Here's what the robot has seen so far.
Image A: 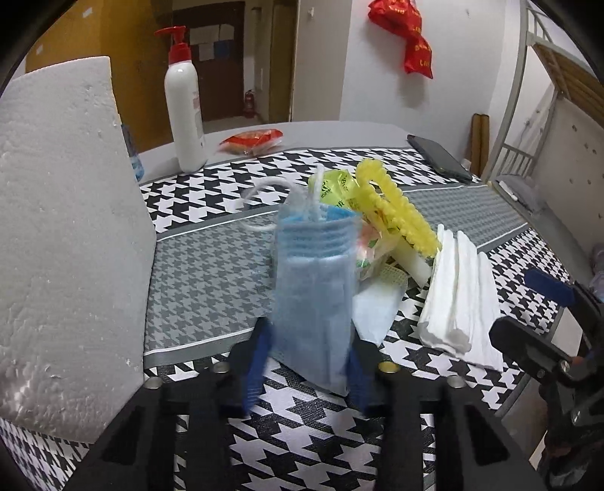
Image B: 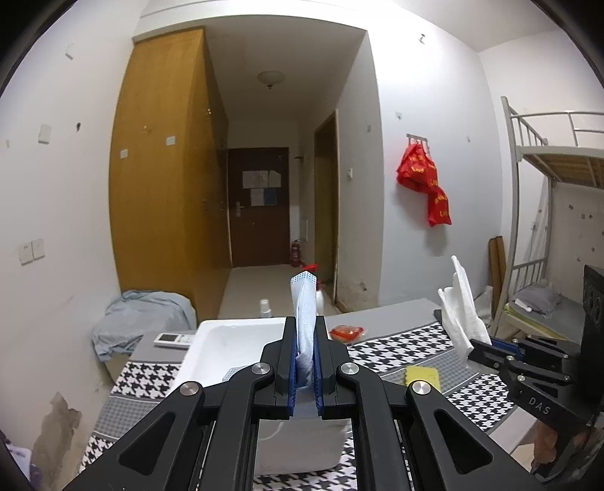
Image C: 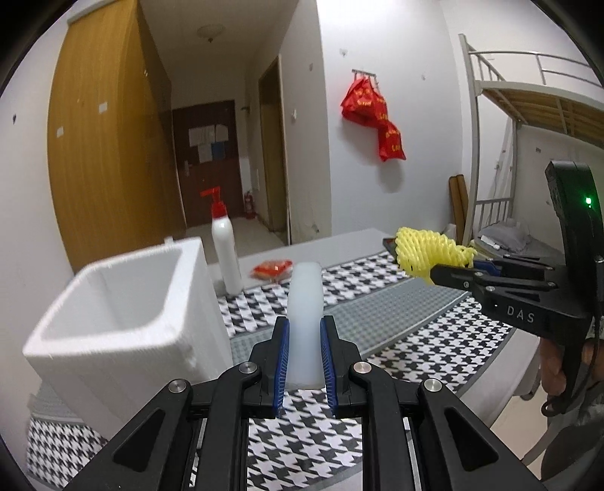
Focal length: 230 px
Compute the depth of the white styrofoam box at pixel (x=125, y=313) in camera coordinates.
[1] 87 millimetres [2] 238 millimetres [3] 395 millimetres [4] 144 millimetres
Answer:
2
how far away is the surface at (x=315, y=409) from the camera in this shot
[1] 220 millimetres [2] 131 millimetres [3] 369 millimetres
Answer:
1
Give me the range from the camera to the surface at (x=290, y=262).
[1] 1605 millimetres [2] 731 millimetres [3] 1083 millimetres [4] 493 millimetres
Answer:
4
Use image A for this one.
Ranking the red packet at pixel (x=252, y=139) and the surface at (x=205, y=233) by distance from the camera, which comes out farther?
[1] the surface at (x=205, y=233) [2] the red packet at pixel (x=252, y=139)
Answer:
2
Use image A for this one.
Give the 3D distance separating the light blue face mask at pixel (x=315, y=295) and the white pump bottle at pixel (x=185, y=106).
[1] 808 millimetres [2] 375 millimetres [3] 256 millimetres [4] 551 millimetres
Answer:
3
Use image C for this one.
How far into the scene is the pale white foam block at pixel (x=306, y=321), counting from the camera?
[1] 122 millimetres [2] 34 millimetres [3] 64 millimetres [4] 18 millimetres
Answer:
1
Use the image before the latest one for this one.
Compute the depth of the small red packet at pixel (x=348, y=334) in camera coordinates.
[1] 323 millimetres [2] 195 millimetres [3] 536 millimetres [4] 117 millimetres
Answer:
3
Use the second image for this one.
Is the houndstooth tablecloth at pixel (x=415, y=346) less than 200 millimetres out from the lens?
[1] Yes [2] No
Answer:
2
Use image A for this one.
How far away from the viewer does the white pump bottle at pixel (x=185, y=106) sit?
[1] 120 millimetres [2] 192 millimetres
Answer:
2
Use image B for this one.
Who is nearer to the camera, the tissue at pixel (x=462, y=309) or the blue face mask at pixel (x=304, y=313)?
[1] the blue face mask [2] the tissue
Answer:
1
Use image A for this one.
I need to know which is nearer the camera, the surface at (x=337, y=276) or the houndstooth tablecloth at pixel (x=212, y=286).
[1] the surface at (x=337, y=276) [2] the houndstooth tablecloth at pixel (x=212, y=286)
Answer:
1
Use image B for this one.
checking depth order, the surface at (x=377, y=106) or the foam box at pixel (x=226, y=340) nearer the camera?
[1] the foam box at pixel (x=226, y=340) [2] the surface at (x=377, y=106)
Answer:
1
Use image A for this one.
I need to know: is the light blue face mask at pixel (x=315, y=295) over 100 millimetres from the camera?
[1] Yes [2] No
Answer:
2
